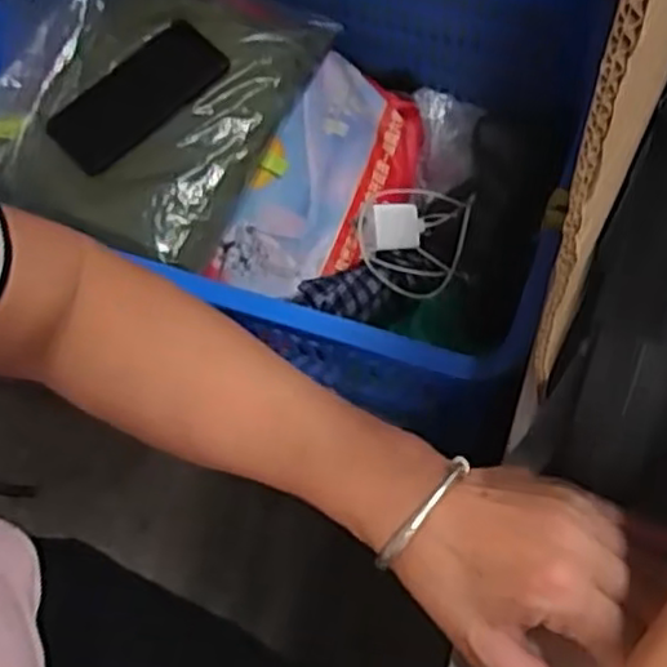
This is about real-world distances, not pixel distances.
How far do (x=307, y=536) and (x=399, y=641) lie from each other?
125mm

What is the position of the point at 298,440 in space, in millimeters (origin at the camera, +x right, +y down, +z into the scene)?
(-14, 49, 398)

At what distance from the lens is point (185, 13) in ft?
2.801

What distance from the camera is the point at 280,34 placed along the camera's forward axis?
0.829 metres

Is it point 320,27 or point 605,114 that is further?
point 320,27

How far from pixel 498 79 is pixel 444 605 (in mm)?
656

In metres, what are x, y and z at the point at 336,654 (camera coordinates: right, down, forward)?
(0.007, 0.250, 0.684)

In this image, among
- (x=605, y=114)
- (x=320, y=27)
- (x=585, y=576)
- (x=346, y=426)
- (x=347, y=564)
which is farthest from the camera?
(x=320, y=27)

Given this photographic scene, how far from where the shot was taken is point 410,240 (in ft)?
2.800

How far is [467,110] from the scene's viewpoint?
91.0 centimetres

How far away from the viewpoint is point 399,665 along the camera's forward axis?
675mm

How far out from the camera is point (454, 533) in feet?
1.153

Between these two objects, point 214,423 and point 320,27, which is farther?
point 320,27

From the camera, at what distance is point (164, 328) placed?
42.2cm

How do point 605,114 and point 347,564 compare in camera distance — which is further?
point 347,564

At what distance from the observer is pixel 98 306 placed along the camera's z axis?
422mm

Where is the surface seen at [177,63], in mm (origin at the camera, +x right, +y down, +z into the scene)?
(-149, -266, 829)

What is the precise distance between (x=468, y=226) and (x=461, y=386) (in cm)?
26.5

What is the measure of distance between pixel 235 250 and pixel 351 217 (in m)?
0.119

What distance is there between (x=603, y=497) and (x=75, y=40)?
0.714 metres

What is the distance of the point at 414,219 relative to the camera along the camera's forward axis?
0.857m

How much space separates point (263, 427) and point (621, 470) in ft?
0.548

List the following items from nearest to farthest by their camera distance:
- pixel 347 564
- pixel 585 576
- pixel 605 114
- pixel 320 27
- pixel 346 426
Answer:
pixel 605 114
pixel 585 576
pixel 346 426
pixel 347 564
pixel 320 27
